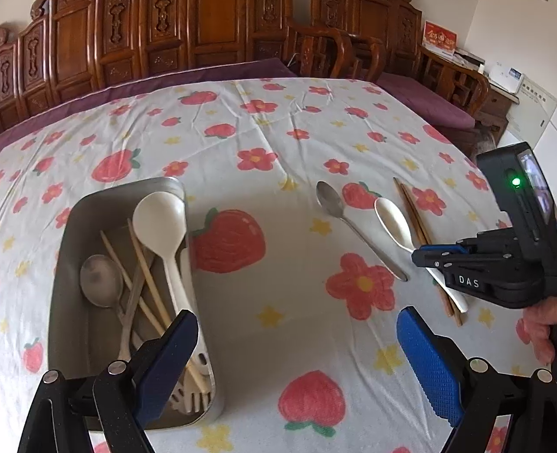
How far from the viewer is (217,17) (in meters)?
0.901

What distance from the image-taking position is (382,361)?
18.6cm

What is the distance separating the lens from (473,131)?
3.160ft

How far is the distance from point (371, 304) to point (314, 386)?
90 mm

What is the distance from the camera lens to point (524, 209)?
0.367 feet

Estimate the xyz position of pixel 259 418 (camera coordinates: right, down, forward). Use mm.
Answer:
(-16, 135, 154)

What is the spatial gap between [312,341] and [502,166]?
0.188 metres

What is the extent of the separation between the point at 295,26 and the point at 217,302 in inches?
45.94

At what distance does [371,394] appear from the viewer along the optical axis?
168mm

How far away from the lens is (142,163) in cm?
33.6

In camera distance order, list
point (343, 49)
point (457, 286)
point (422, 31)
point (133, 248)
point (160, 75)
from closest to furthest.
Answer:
1. point (457, 286)
2. point (133, 248)
3. point (343, 49)
4. point (160, 75)
5. point (422, 31)

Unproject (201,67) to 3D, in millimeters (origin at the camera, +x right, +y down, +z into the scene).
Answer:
(-357, -719, 1023)

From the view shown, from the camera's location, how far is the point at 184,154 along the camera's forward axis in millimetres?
351

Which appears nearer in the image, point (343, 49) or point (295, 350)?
point (295, 350)

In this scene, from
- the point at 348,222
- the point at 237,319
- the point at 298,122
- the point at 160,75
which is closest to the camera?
the point at 237,319

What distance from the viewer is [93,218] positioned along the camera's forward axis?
22.8 centimetres

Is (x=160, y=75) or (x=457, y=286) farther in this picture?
(x=160, y=75)

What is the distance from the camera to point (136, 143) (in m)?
0.370

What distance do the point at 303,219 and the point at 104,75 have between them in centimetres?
123.5

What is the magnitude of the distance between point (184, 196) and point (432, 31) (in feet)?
5.877

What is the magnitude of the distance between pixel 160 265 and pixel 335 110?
0.427 meters

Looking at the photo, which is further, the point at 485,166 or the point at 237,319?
the point at 237,319

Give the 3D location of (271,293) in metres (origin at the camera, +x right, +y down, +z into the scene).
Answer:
(-0.006, 0.057, 0.224)
